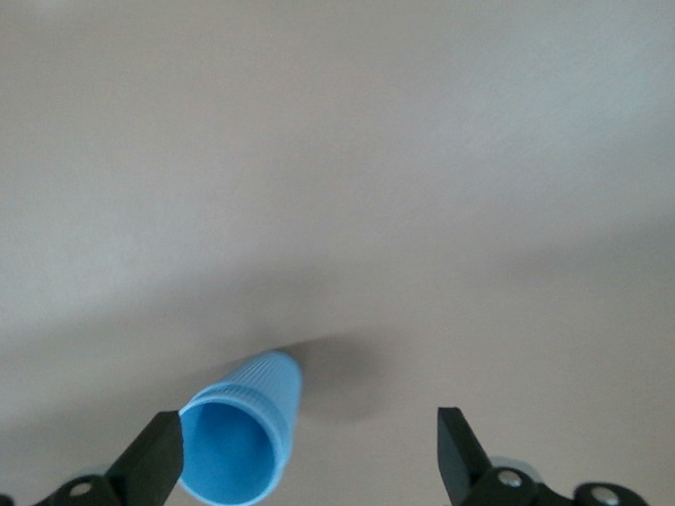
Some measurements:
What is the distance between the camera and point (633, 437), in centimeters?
38.8 cm
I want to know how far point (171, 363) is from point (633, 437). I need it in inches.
17.3 in
